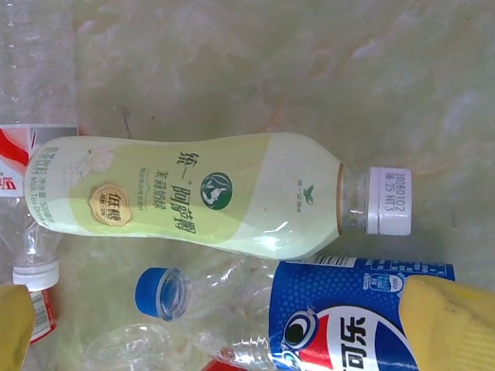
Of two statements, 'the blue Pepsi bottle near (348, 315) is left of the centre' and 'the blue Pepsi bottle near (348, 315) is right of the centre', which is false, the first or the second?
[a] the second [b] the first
[b] the first

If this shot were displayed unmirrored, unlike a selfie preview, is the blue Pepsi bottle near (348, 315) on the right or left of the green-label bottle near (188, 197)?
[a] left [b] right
[b] right

